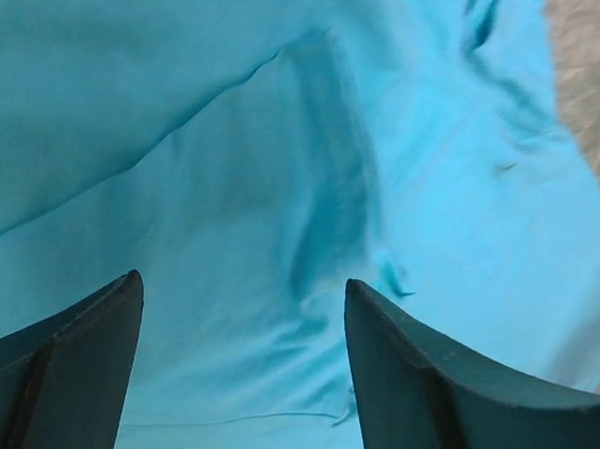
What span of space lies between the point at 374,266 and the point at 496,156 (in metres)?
0.10

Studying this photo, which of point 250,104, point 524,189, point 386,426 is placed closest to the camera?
point 386,426

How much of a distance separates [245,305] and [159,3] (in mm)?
119

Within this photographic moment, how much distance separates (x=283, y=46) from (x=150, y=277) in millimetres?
95

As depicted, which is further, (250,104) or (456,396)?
(250,104)

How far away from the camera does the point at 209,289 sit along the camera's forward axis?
0.19 meters

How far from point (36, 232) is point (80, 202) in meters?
0.02

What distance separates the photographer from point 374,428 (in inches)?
4.46

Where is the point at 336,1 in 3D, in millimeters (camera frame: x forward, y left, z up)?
(177, -13, 81)

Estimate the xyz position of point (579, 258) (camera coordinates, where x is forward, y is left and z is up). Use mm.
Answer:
(385, -212, -26)

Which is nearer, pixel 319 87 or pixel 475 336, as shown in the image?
pixel 319 87

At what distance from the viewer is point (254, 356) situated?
218 millimetres

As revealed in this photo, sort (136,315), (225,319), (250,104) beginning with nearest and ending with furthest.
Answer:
(136,315) < (250,104) < (225,319)

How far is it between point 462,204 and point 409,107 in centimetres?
7.6

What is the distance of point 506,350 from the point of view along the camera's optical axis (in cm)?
36.9

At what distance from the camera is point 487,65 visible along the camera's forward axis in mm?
239

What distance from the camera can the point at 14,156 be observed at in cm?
13.3

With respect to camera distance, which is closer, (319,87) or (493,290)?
(319,87)

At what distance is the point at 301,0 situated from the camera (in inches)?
6.66

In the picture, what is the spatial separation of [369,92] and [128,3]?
0.336ft

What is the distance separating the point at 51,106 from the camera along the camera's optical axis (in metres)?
0.13

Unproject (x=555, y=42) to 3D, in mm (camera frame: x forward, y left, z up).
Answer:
(265, -134, 95)

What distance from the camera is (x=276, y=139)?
18.3cm
